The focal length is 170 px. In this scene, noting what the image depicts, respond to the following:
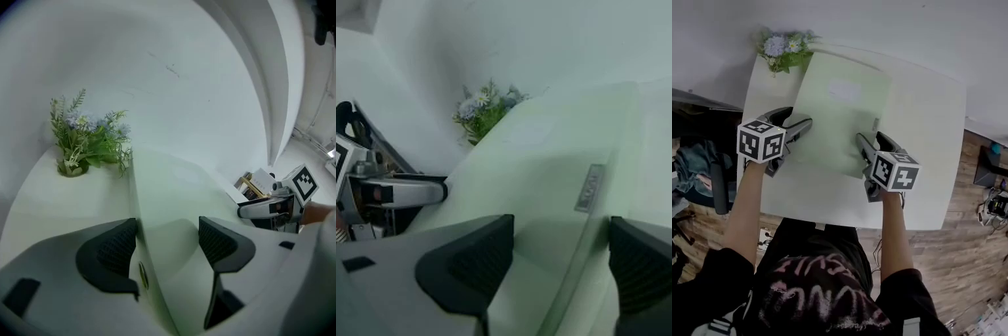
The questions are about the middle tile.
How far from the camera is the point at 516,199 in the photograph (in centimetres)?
12.6

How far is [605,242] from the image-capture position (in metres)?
0.091

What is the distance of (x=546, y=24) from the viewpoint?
229 mm

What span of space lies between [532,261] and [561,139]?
8.8 centimetres

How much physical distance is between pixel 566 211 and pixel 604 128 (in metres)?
0.067

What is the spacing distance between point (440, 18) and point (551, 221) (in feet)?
1.608

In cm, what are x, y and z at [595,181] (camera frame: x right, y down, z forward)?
(5.5, 1.0, 9.7)

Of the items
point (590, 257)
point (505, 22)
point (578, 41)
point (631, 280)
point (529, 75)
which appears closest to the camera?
point (631, 280)

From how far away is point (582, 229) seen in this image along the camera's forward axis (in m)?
0.090

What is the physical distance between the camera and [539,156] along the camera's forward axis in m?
0.133

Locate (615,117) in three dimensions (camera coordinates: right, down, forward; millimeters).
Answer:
(83, -37, 107)

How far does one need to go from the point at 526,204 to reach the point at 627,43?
0.283 meters

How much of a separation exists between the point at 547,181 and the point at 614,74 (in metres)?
0.259

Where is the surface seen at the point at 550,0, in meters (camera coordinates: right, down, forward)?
(0.055, -0.269, 0.193)

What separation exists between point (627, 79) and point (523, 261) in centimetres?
31.3

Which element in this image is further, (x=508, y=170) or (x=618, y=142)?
(x=508, y=170)

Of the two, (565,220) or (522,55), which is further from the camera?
(522,55)

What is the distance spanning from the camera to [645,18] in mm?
132

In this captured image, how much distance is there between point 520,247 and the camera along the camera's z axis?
111mm

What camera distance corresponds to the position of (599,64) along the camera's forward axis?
0.231 metres

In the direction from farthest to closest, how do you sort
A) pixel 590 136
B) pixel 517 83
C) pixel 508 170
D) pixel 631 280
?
pixel 517 83, pixel 508 170, pixel 590 136, pixel 631 280

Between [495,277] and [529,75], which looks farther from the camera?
[529,75]

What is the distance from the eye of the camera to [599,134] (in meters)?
0.110
